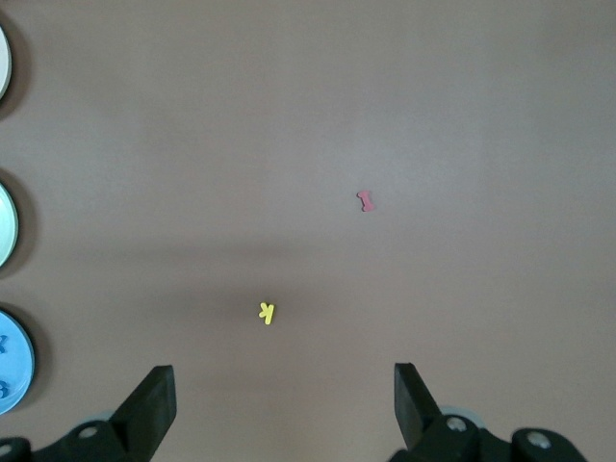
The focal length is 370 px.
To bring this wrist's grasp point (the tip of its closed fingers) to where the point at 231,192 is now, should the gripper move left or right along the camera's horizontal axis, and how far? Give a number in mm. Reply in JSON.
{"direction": "left", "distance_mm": 116}

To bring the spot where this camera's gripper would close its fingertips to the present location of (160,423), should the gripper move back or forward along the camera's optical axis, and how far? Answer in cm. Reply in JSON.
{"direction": "back", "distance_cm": 3.1}

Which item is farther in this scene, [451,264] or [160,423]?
[451,264]

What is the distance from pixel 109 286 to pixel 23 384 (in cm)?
21.7

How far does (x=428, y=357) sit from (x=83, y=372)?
1.933ft

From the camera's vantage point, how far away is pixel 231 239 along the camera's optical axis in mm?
607

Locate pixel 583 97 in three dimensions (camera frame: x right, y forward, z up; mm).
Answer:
(420, 566, 207)

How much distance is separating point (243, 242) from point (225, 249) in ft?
0.103

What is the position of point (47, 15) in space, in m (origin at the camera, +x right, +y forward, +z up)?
(-0.417, 0.587, 0.344)

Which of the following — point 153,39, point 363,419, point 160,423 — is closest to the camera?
point 160,423

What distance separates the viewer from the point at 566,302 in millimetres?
594

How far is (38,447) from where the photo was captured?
0.652 m

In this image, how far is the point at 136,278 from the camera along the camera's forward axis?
0.619 metres

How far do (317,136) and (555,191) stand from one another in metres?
0.385

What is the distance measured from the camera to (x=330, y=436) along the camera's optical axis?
2.067 feet

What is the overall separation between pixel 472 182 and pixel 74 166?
64.3 centimetres

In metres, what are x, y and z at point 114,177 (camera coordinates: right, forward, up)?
(-0.321, 0.606, 0.090)

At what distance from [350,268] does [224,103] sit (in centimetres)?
33.1

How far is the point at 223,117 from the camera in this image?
591 millimetres

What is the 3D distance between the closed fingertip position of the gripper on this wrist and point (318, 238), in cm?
44.1

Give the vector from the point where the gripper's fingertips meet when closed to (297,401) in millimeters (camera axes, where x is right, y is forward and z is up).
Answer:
(-10, 463, -226)

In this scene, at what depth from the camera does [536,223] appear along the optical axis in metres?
0.585

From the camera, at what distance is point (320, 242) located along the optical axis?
0.602 m

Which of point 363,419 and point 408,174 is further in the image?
point 363,419

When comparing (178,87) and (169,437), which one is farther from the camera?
(169,437)

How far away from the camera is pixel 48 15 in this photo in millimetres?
587

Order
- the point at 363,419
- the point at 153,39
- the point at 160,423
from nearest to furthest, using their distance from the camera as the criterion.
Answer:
the point at 160,423
the point at 153,39
the point at 363,419
